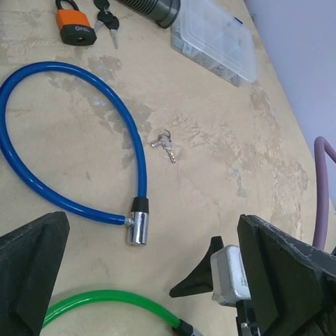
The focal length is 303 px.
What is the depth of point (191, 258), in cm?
44.5
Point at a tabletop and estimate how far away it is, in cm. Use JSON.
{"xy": [231, 140], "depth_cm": 58.8}
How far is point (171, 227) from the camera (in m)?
0.44
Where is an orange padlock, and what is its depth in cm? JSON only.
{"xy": [75, 27], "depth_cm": 39.6}
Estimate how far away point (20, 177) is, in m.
0.32
